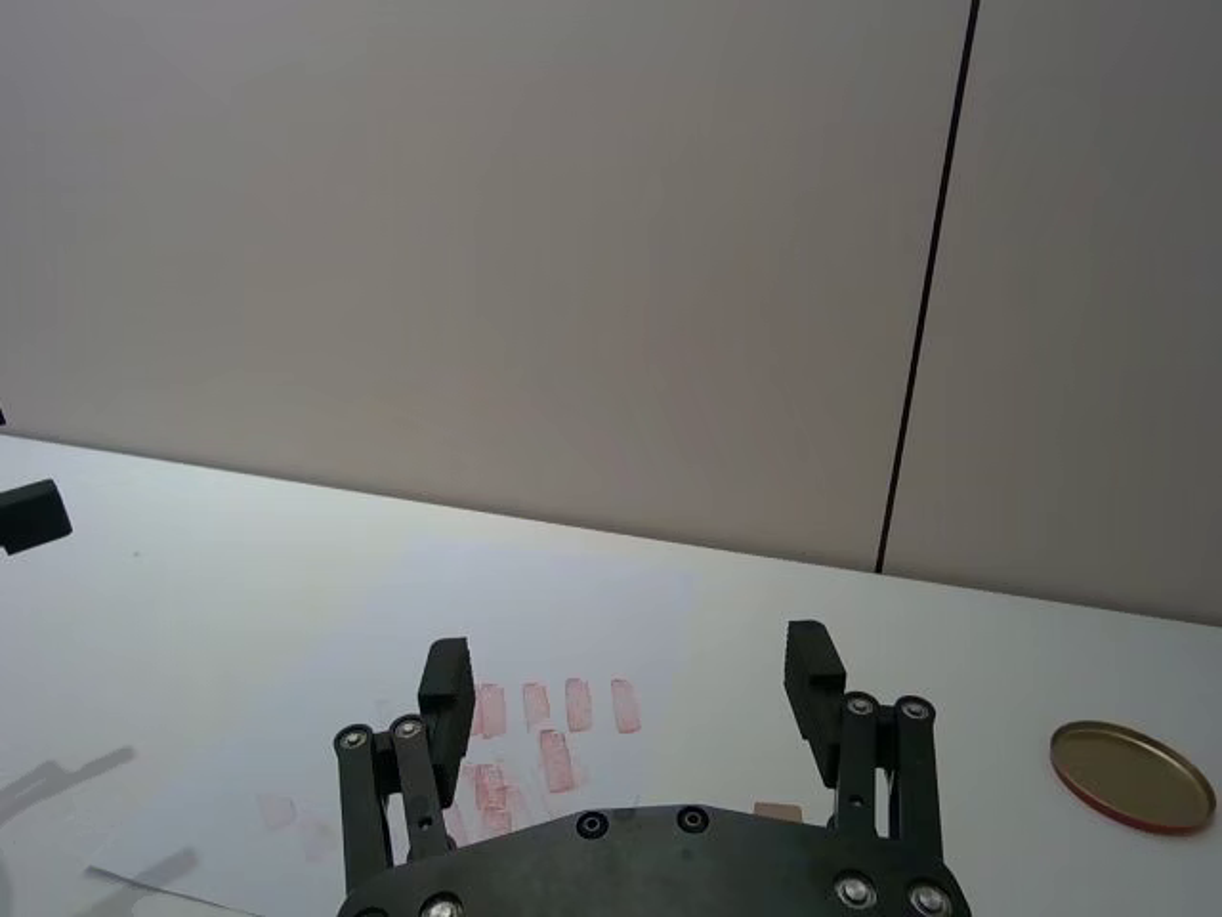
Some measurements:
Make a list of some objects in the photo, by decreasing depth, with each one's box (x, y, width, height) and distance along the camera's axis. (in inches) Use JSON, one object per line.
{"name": "white paper sheet", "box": [94, 544, 595, 373], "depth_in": 17.5}
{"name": "round gold lid", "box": [1050, 720, 166, 115], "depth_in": 14.5}
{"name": "small wooden block", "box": [754, 802, 50, 21], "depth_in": 13.6}

